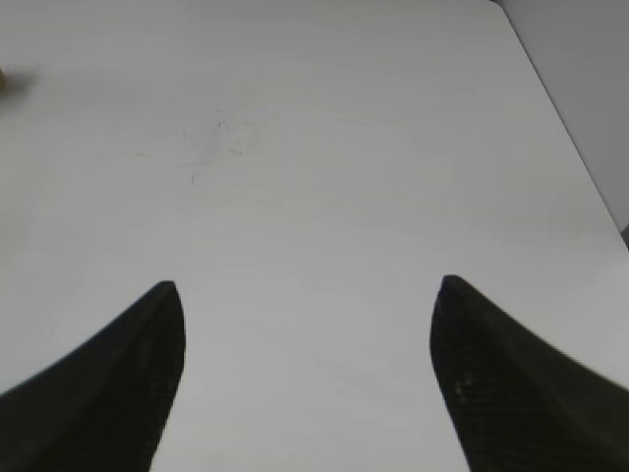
Query: Checking: how far is the spot at pixel <296, 36> from my camera right now?
a) 39 centimetres
b) 56 centimetres
c) 81 centimetres
d) 117 centimetres
Result: b)
Query: Is the spot at pixel <207, 311> farther from the camera than the spot at pixel <429, 26>?
a) No
b) Yes
Result: a)
Query: how far away is the spot at pixel <471, 398> from the camera in this shot
a) 5 centimetres
b) 10 centimetres
Result: b)
Query: What's nearer the camera in this picture, the spot at pixel <510, 277> or the spot at pixel <1, 371>?
a) the spot at pixel <1, 371>
b) the spot at pixel <510, 277>
Result: a)
